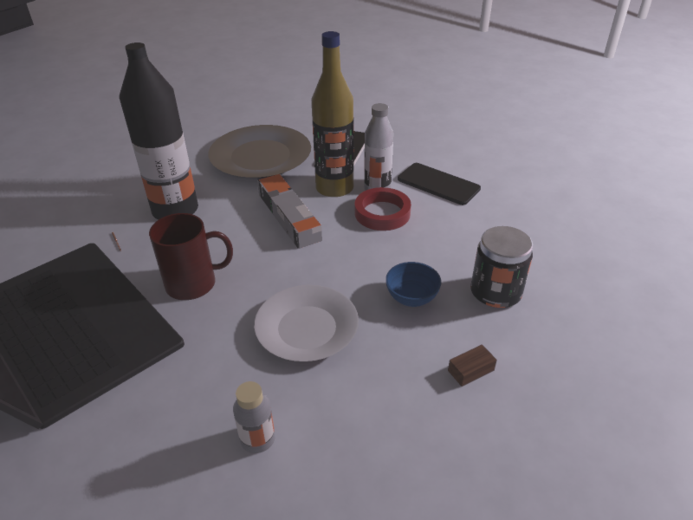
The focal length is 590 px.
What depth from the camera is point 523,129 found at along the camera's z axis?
133.8cm

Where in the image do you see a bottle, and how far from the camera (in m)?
(157,136), 0.973 m

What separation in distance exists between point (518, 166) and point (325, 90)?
0.456 meters

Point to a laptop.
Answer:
(74, 335)

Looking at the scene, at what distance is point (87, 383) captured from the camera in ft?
2.604

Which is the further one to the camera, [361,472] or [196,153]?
[196,153]

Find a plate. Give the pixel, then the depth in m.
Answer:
[306,322], 0.885 m

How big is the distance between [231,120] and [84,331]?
69.0 centimetres

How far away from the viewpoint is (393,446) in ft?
2.396

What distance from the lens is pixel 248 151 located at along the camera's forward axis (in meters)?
1.269

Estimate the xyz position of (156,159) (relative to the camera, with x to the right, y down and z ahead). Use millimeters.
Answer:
(-324, -172, 999)

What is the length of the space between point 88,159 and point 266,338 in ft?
2.246

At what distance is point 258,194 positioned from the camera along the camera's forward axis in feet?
3.775

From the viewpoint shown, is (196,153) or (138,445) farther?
(196,153)

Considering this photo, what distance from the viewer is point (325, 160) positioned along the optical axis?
109.2 cm

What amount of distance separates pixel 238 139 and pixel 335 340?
0.629 m

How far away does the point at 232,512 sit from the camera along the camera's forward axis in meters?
0.669

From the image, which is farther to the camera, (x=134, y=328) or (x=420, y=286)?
(x=420, y=286)

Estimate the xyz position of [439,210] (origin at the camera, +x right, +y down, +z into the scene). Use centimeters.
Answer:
(17.6, -9.4, 110.6)

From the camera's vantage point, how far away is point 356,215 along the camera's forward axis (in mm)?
1081
